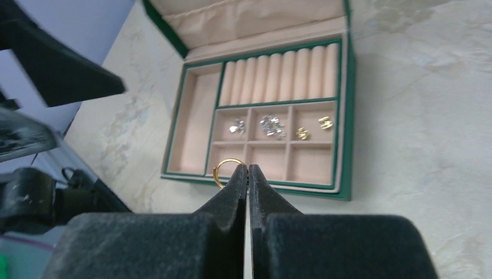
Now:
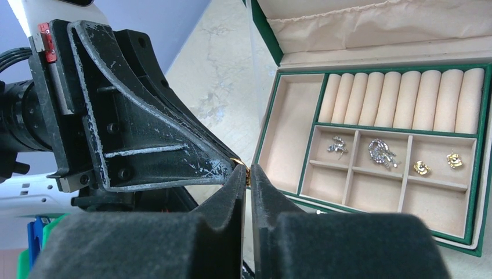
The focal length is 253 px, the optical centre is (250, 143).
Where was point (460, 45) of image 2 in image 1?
[320, 26]
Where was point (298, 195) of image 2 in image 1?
[205, 175]
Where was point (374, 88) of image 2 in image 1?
[262, 70]
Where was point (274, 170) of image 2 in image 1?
[189, 157]
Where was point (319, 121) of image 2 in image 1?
[220, 105]
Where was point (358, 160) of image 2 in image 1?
[255, 135]
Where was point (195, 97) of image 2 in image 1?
[121, 103]
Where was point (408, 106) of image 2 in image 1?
[287, 81]
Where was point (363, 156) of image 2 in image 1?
[258, 131]
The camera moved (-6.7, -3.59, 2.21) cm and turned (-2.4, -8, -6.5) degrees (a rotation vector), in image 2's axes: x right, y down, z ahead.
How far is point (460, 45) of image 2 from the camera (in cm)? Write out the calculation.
In image 1: (320, 26)
Lens distortion: small
With the camera's turn undone = (320, 26) rotated by (2.4, 8, 6.5) degrees = (376, 17)
Disparity in x = 376 - 460 = -84 px
Pixels from centre = 376 - 250 = 126 px
Depth = (focal length * move right - pixels from centre * move ahead) / disparity = (253 * (-6.7) - 126 * 2.21) / (-84) = (-1695.1 - 278.46) / (-84) = -1973.56 / (-84) = 23.5 cm
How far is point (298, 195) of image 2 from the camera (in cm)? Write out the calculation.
In image 1: (205, 175)
Lens distortion: small
With the camera's turn undone = (205, 175) rotated by (2.4, 8, 6.5) degrees = (238, 161)
Disparity in x = 238 - 298 = -60 px
Pixels from centre = 238 - 250 = -12 px
Depth = (focal length * move right - pixels from centre * move ahead) / disparity = (253 * (-6.7) - (-12) * 2.21) / (-60) = (-1695.1 - (-26.52)) / (-60) = -1668.58 / (-60) = 27.8 cm
